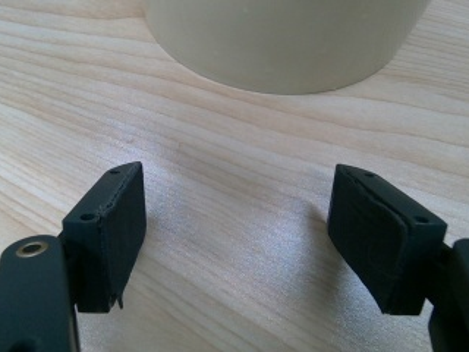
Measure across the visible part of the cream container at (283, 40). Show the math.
Real size ≈ 10.4 cm
Opposite edges: (161, 47), (399, 47)
Size in the image = 399 − 161 = 238 px
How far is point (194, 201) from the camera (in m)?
0.111
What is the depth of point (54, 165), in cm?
11.7
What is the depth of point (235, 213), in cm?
10.9
